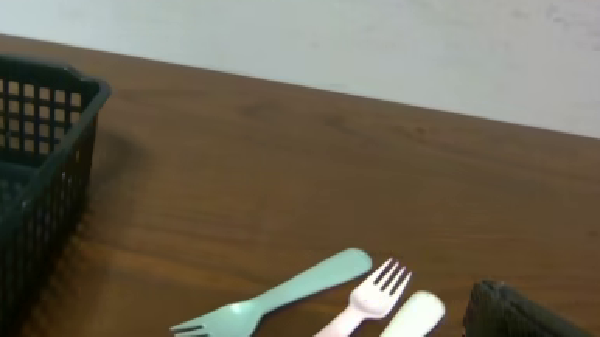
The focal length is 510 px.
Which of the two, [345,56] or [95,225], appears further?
[345,56]

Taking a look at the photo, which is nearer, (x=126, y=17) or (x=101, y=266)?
(x=101, y=266)

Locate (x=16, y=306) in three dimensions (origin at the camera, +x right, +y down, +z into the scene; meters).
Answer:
(-0.157, 0.077, 0.265)

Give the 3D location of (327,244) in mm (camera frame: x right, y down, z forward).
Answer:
(19, 56, 391)

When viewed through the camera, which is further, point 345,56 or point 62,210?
point 345,56

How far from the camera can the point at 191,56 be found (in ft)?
1.942

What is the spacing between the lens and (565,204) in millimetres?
517

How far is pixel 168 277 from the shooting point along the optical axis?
0.327 metres

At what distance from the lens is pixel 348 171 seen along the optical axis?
0.482 m

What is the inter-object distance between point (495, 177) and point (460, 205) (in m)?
0.080

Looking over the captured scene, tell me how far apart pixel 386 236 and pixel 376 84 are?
10.18 inches

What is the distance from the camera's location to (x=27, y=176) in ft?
1.201

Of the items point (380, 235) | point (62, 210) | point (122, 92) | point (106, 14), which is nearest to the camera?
point (62, 210)

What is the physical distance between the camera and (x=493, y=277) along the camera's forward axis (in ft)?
1.322

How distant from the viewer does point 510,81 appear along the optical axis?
0.623 meters

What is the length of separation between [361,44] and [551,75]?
0.725 feet

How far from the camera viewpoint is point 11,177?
362mm

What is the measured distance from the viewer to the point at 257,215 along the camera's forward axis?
0.400m

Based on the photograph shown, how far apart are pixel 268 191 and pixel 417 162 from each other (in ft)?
0.575

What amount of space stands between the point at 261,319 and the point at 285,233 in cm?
8.5

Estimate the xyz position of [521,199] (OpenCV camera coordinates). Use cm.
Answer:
(20.4, 2.8, 50.8)

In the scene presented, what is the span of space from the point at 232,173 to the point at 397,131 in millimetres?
218

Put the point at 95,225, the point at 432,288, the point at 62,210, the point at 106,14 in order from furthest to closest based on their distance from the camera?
the point at 106,14, the point at 432,288, the point at 95,225, the point at 62,210
